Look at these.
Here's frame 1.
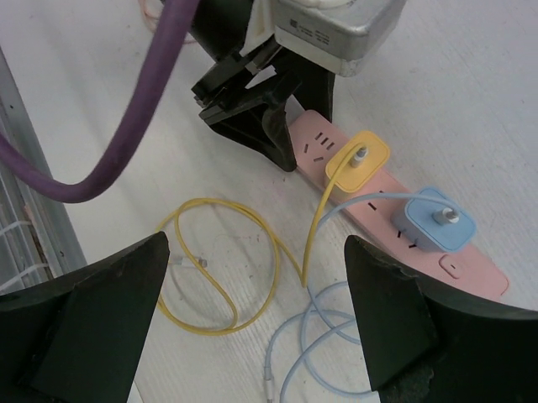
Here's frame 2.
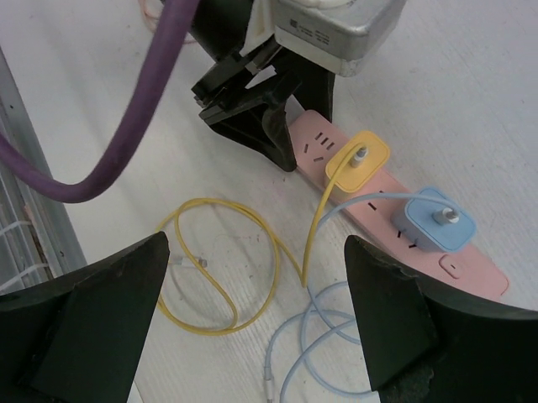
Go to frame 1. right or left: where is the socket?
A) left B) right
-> B)
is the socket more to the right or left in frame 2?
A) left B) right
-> B)
